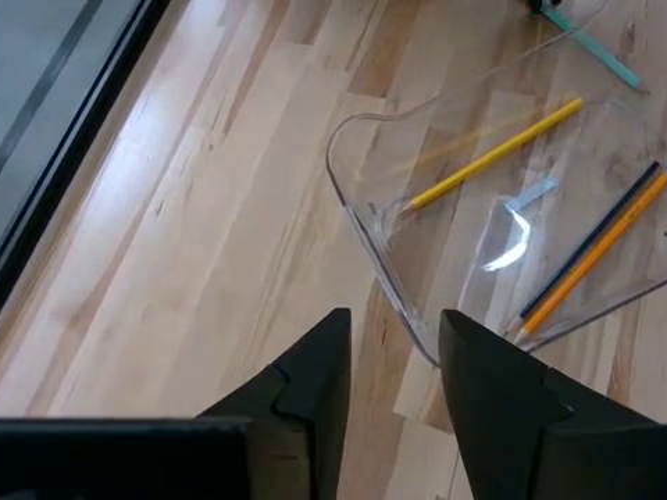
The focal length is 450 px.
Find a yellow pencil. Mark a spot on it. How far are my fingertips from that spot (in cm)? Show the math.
Where the fingertips would meet: pixel (403, 332), depth ≈ 11.0 cm
Yellow pencil: pixel (498, 153), depth ≈ 36.5 cm
Forward = object depth − fingertip depth = 36.5 − 11.0 = 25.5 cm
Right of the fingertips ≈ 10.1 cm
Down from the fingertips ≈ -10.1 cm
Distance = √(forward² + right² + down²) = √(25.5² + 10.1² + (-10.1)²) = 29.2 cm
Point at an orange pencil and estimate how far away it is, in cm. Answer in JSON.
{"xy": [609, 238], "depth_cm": 33.1}
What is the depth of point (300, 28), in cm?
44.7
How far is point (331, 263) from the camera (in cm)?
36.5
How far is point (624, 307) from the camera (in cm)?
31.6
